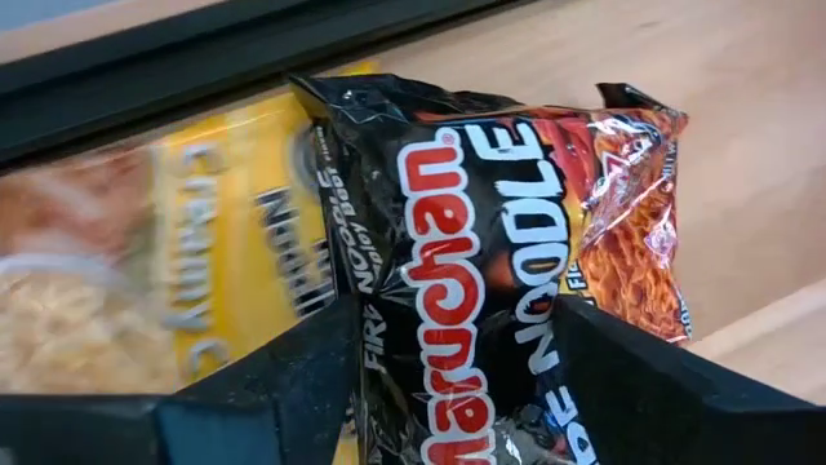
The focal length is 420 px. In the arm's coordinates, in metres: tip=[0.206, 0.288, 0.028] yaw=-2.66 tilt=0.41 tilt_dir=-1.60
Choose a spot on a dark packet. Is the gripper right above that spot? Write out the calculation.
Dark packet: pixel (503, 246)
Going straight down, the gripper lands at: (455, 309)
Error right in the image ≈ 0.004 m
Error up in the image ≈ 0.017 m
Image right, in the arm's axes = (cos(yaw), sin(yaw)) = (cos(-2.66), sin(-2.66)) = (-0.886, -0.463)
Image up, in the arm's axes = (-sin(yaw), cos(yaw)) = (0.463, -0.886)
Move = error right × image right + error up × image up = 0.004 × (-0.886, -0.463) + 0.017 × (0.463, -0.886) = (0.004, -0.017) m
Target = tip + move = (0.206, 0.288) + (0.004, -0.017) = (0.210, 0.271) m
Distance to move = √(0.004² + (-0.017)²) = 0.017 m
Lined up (within 0.02 m)? 0.017 < 0.02, so yes
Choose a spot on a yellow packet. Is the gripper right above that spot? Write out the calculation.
Yellow packet: pixel (143, 260)
Going straight down, the gripper lands at: (455, 309)
Error right in the image ≈ -0.076 m
Error up in the image ≈ 0.014 m
Image right, in the arm's axes = (cos(yaw), sin(yaw)) = (cos(-2.66), sin(-2.66)) = (-0.886, -0.463)
Image up, in the arm's axes = (-sin(yaw), cos(yaw)) = (0.463, -0.886)
Move = error right × image right + error up × image up = -0.076 × (-0.886, -0.463) + 0.014 × (0.463, -0.886) = (0.074, 0.023) m
Target = tip + move = (0.206, 0.288) + (0.074, 0.023) = (0.280, 0.311) m
Distance to move = √(0.074² + 0.023²) = 0.077 m
Lined up (within 0.02 m)? 0.077 ≥ 0.02, so no
